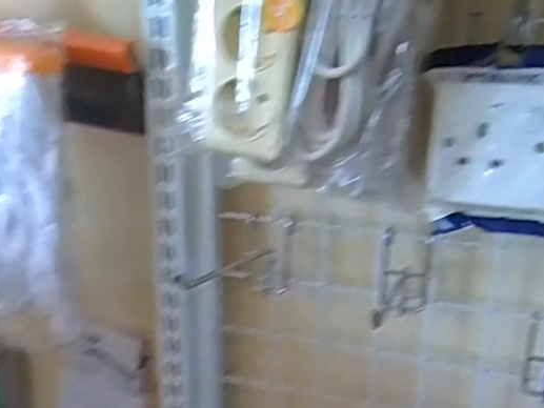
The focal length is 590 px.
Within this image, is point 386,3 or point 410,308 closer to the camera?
point 386,3

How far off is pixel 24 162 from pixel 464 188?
34.0cm

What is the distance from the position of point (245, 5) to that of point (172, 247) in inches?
10.37

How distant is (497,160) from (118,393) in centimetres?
51.8

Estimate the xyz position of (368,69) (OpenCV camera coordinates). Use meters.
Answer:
(0.061, -0.084, 0.370)

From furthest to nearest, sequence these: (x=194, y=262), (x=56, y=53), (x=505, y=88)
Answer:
1. (x=194, y=262)
2. (x=56, y=53)
3. (x=505, y=88)

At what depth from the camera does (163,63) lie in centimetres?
49.3

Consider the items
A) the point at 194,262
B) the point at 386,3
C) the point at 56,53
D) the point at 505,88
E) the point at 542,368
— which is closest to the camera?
the point at 386,3

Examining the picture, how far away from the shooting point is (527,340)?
0.495 metres

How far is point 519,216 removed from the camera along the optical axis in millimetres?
407

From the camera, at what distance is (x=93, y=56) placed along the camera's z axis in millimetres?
477

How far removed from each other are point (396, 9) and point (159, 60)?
217 mm

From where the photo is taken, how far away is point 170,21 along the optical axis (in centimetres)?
48.3

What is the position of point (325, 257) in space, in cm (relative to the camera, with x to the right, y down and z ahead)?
(4.9, 4.9, 54.3)

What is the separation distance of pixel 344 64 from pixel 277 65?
42 millimetres

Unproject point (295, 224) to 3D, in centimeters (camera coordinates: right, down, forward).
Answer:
(2.1, 1.9, 54.1)

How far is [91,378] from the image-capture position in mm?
708

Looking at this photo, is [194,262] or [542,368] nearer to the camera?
[542,368]

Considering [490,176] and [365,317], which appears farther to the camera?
[365,317]

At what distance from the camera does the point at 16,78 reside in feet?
1.467

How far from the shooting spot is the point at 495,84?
0.404 metres

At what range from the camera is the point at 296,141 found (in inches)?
14.96

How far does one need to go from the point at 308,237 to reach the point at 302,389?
0.508 feet
